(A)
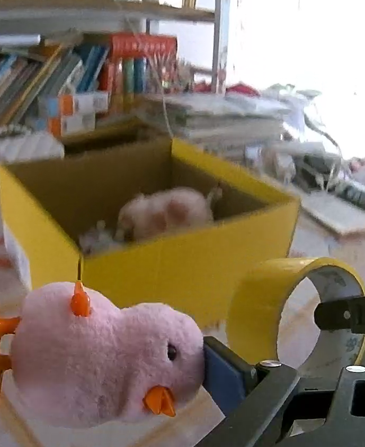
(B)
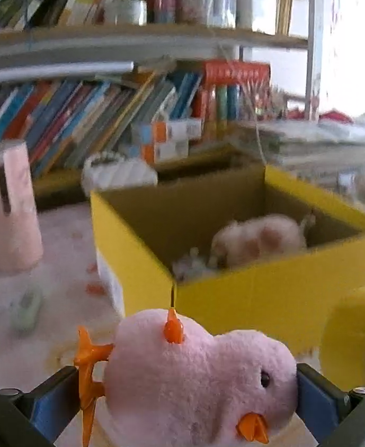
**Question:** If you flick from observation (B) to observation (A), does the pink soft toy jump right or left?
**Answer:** left

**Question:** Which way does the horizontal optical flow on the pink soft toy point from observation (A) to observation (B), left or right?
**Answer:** right

